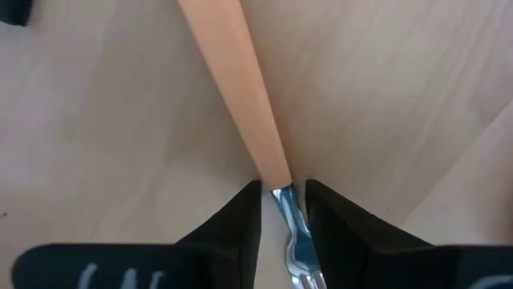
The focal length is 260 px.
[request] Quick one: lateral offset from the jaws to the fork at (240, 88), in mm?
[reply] Left 16mm.
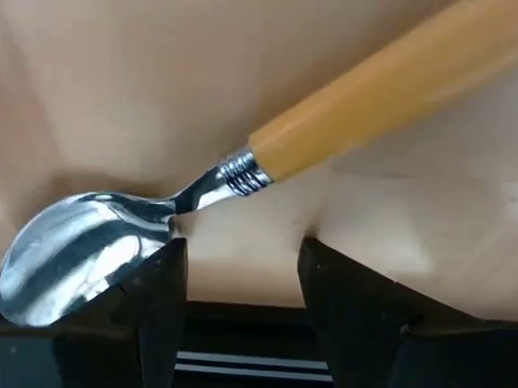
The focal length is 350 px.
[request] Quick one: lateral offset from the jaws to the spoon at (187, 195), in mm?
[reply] Left 17mm.
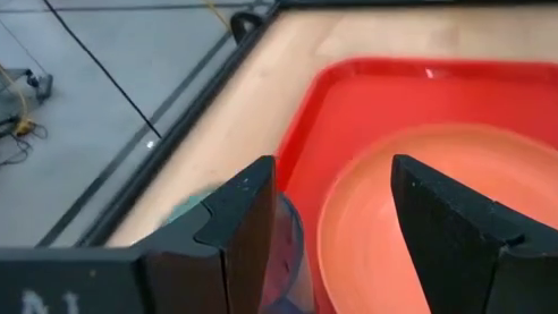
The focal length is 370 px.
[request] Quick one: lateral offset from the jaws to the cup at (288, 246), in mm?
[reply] Left 17mm.
